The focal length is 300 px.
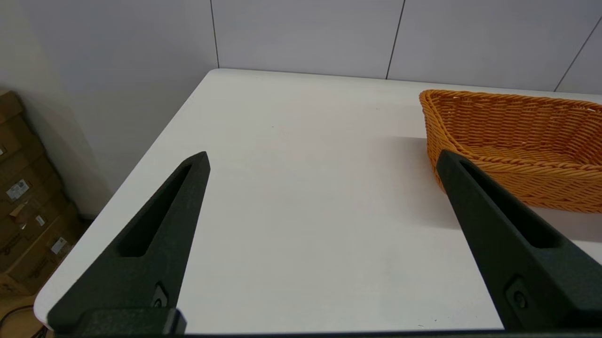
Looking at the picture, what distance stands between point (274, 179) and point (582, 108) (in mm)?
479

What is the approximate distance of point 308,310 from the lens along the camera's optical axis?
278 mm

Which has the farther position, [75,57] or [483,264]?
[75,57]

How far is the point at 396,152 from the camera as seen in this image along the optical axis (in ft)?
1.593

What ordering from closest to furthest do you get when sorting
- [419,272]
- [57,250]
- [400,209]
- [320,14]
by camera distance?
[419,272] → [400,209] → [320,14] → [57,250]

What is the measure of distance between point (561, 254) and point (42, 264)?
1.371 m

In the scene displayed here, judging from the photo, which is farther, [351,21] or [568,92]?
[568,92]

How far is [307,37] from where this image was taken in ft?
2.169

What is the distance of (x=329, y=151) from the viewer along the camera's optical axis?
475 mm

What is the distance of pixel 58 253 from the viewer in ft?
3.548

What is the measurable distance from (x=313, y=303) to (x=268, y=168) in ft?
0.680

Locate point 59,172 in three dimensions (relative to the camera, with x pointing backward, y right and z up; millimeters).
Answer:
(-1033, -849, 2)

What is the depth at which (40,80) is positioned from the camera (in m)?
0.811

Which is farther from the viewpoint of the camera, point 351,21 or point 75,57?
point 75,57

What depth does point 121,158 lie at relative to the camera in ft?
2.981

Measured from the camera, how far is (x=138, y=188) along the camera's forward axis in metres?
0.383

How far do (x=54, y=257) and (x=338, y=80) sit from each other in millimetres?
1157

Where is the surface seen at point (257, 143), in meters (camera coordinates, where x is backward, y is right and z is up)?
(-0.477, -0.076, 0.046)

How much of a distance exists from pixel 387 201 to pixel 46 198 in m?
1.147

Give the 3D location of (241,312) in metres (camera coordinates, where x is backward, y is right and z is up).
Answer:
(-0.272, -0.057, -0.126)

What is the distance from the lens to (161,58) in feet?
2.309

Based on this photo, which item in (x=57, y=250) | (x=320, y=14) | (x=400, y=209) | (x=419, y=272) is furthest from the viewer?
(x=57, y=250)

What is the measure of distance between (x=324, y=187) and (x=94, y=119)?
750 millimetres
